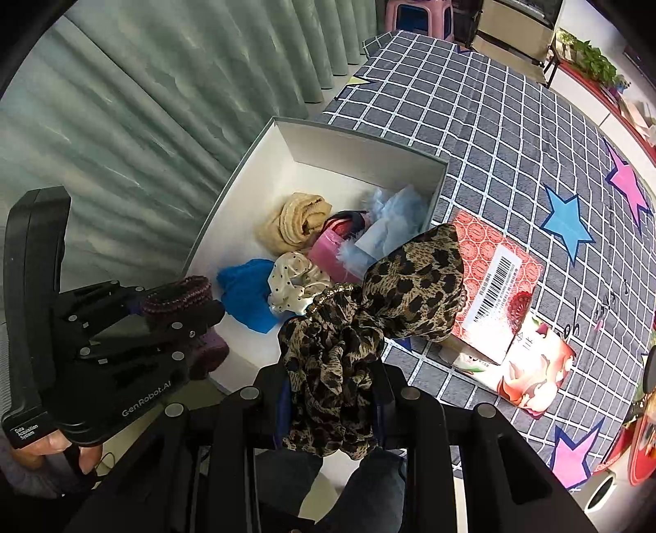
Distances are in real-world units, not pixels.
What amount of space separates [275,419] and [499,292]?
0.14m

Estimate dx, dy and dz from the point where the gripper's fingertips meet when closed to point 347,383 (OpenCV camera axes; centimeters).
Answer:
(0.5, 0.1, -4.2)

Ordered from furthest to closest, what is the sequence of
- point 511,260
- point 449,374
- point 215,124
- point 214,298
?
point 215,124 → point 214,298 → point 449,374 → point 511,260

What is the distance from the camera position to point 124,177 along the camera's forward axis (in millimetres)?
492

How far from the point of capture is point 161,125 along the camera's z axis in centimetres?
46.5

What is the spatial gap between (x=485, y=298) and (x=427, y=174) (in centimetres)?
15.9

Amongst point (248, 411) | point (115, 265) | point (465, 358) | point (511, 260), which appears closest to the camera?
point (248, 411)

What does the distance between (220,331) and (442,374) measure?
0.953 feet

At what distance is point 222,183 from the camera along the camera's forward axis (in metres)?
0.82

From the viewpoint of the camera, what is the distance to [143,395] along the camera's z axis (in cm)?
8.4

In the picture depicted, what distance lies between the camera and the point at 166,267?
0.81m

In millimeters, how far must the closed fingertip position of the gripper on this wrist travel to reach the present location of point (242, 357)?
218

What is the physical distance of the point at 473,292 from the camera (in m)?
0.14

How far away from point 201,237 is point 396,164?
221 mm

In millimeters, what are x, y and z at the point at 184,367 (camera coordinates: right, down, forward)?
(-75, 45, 108)

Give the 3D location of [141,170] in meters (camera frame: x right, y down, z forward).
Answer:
(-0.543, -0.314, 0.524)

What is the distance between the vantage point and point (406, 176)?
26.0cm

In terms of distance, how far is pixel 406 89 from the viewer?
1.084 feet

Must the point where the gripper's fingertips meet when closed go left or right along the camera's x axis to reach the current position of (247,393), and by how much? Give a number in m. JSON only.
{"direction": "left", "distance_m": 0.030}

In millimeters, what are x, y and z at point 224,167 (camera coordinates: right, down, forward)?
(-387, -415, 803)

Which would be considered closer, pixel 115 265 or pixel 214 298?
pixel 214 298

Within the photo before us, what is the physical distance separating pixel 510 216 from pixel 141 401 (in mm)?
415

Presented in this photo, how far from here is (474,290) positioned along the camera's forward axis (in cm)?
13.9

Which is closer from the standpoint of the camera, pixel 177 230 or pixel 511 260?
pixel 511 260

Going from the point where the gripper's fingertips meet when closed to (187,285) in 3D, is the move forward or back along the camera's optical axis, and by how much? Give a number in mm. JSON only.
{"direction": "forward", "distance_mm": 33}

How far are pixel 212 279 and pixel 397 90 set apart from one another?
16.37 inches

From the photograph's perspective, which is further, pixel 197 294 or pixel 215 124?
pixel 215 124
